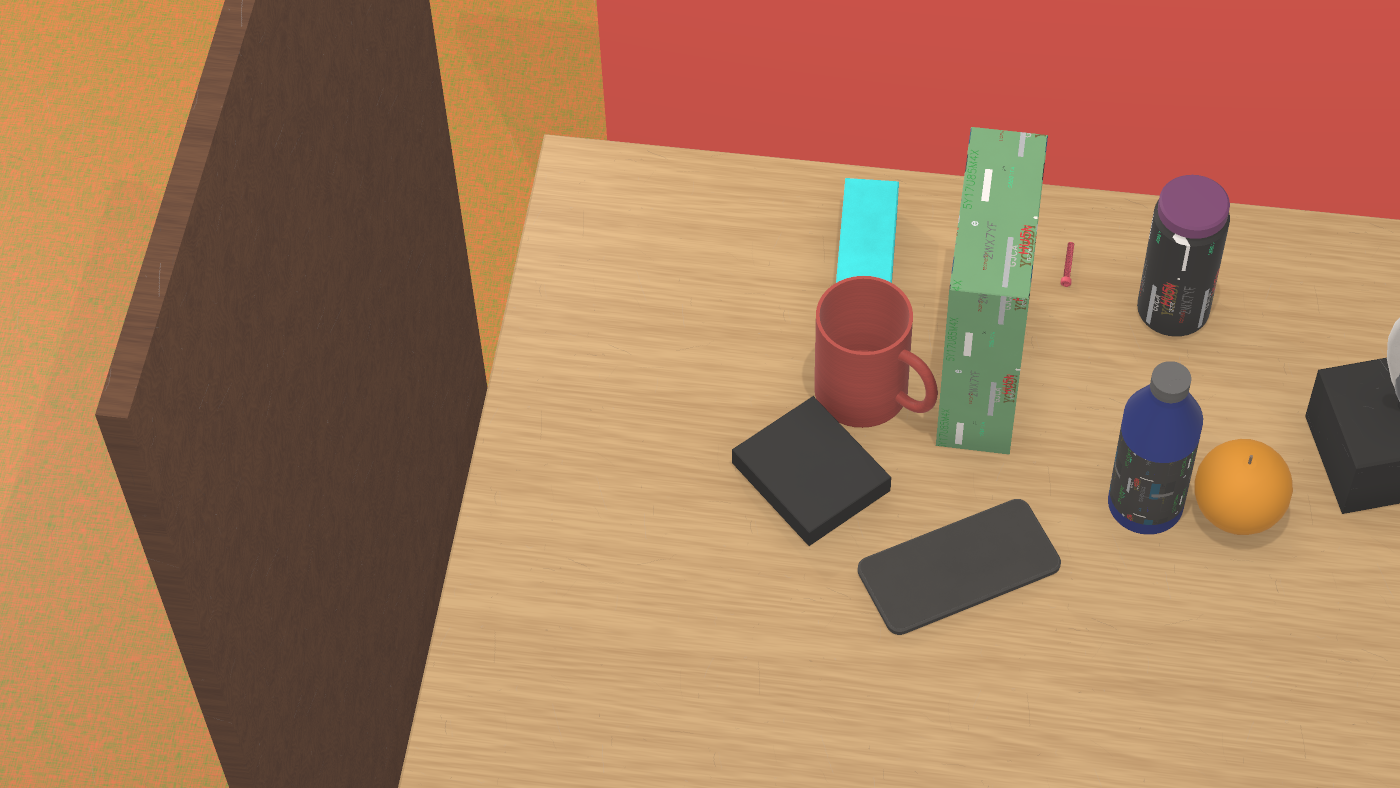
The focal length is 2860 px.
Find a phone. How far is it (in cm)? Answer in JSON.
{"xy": [958, 566], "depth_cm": 228.5}
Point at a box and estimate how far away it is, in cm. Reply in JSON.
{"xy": [990, 289], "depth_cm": 217.4}
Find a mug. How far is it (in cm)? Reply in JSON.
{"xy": [867, 375], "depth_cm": 230.7}
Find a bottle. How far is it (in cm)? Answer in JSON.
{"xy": [1156, 452], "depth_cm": 220.7}
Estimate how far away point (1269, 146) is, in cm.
288.3
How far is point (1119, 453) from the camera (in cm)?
225.3
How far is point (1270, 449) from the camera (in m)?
2.276
